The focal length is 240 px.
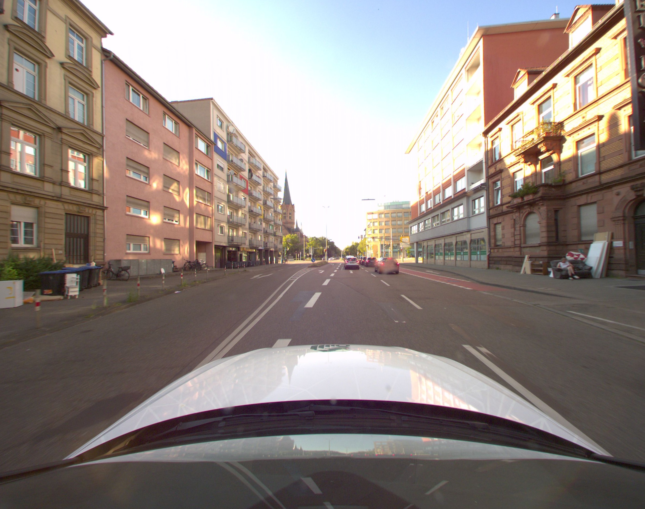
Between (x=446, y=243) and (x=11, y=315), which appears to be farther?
(x=446, y=243)

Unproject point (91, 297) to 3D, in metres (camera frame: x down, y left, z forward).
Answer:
(1.83, 9.88, 10.12)

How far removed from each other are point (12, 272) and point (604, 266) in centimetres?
2738

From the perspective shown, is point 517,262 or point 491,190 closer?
point 517,262

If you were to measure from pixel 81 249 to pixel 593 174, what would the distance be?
30126 mm

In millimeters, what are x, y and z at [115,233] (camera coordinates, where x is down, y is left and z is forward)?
(-1351, 14946, 17052)

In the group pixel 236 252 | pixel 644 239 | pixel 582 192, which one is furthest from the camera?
pixel 236 252

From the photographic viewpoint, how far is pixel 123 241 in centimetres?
1771

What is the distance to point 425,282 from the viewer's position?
45.1ft

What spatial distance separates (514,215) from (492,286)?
11.5 metres

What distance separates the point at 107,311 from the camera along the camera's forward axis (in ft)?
24.6

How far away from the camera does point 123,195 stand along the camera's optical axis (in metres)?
17.8

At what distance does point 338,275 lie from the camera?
19.1 m

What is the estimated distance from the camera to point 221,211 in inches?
1277

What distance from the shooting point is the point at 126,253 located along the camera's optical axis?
17.9 m

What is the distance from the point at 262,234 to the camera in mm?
47872

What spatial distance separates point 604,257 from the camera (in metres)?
12.5

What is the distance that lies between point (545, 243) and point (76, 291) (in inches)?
967

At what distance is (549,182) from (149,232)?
29170 mm

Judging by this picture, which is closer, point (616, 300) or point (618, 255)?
point (616, 300)

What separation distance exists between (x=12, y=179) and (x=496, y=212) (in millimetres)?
31936

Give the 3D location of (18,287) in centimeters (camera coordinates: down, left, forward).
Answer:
(114, 1014, 794)

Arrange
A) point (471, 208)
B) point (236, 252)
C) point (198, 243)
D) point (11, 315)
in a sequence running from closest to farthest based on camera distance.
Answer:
point (11, 315) < point (471, 208) < point (198, 243) < point (236, 252)
